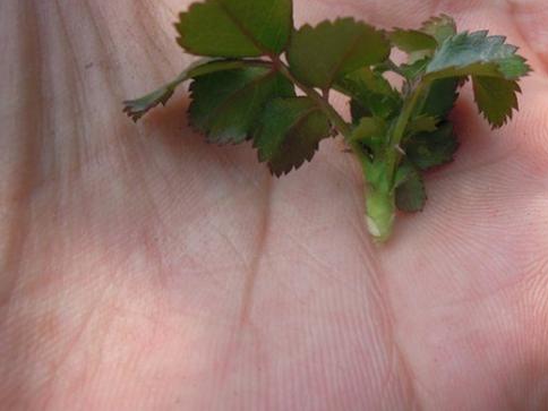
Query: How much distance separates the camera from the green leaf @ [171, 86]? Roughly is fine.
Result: About 15 cm
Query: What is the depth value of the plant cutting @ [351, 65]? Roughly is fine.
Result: About 15 cm
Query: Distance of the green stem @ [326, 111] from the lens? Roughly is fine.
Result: About 15 cm
